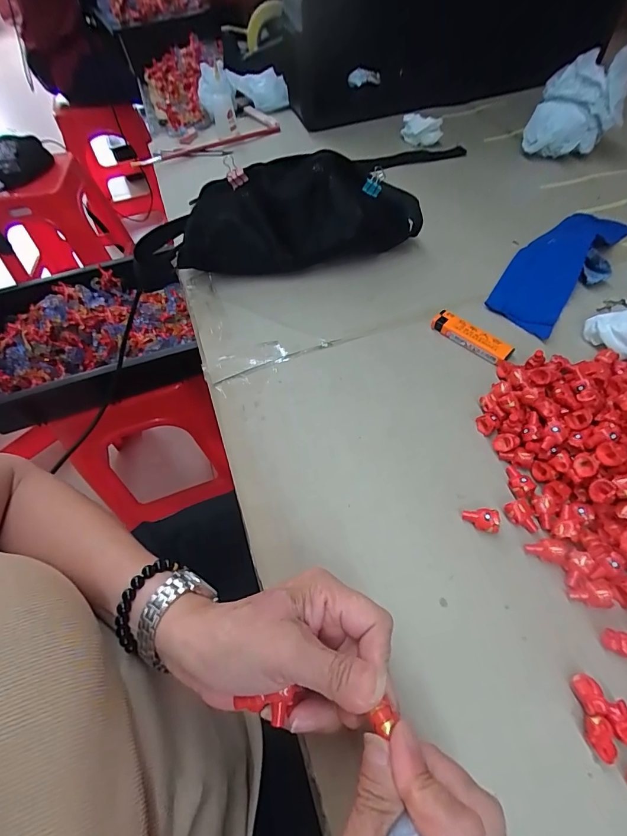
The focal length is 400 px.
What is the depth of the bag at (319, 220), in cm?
46.0
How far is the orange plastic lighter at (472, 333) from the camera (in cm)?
39.3
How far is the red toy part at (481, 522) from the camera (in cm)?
29.9
